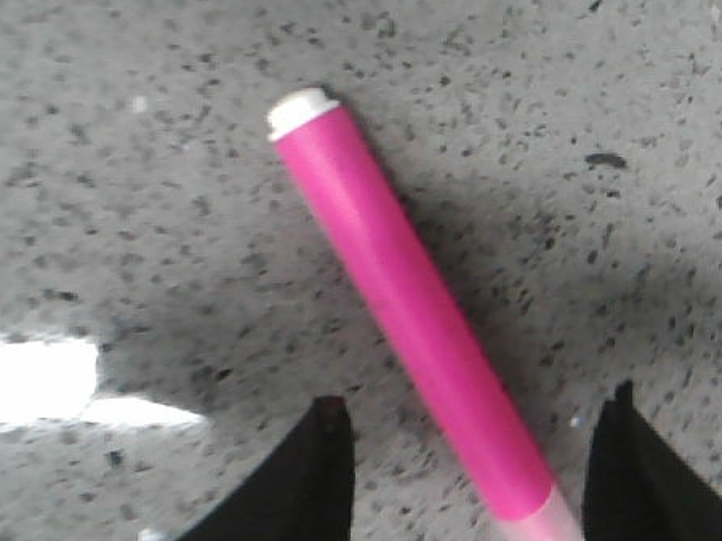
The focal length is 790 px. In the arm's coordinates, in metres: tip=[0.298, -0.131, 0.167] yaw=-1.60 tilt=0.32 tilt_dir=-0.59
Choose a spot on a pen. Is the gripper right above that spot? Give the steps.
Pen: at (397, 296)
Spot straight below the gripper: (432, 375)
Offset right in the picture ~ -0.007 m
Offset up in the picture ~ 0.016 m
Picture right, in the arm's axes = (cos(yaw), sin(yaw)) = (cos(-1.60), sin(-1.60)) = (-0.029, -1.000)
Picture up, in the arm's axes = (-sin(yaw), cos(yaw)) = (1.000, -0.029)
Move = offset right * picture right + offset up * picture up = -0.007 * (-0.029, -1.000) + 0.016 * (1.000, -0.029) = (0.016, 0.007) m
Goal = tip + move = (0.298, -0.131) + (0.016, 0.007) = (0.314, -0.124) m
Length of the move = sqrt(0.016**2 + 0.007**2) = 0.017 m
Lined up (within 0.02 m)? 0.017 < 0.02, so yes
